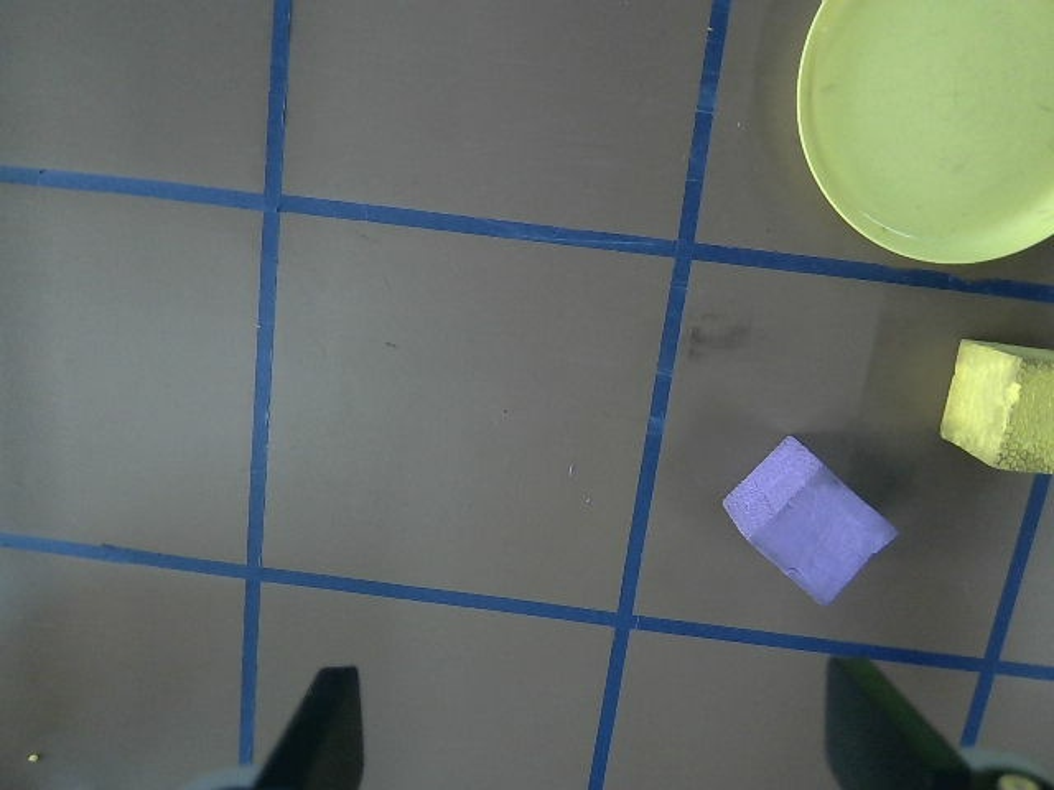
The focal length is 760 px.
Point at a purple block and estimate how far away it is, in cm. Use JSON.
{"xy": [792, 509], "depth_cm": 41.4}
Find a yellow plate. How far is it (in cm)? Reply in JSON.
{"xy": [928, 94], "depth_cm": 41.9}
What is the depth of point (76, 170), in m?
0.450
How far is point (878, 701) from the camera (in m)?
0.125
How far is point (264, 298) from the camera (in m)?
0.462
